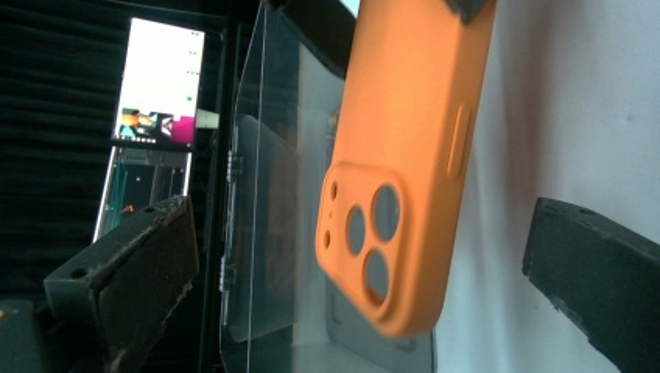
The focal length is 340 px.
is the point at <223, 69> nearer to camera compared to the point at <394, 148>

No.

I want to know how far the point at <288, 162> is from the camera.

37.5cm.

Estimate how far the point at <223, 69> lies from the point at <21, 151> in the physical scene.

105.2cm.

Looking at this photo, would you say the point at <351, 278> is nearer to the camera than the point at <21, 151>?

Yes.

